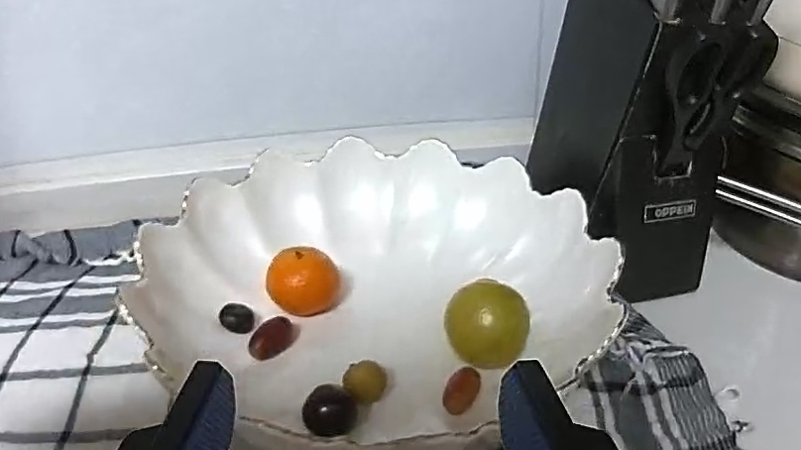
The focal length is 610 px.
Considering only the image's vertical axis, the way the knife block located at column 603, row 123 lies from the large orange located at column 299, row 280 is up.
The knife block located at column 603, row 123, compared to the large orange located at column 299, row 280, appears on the right side in the image.
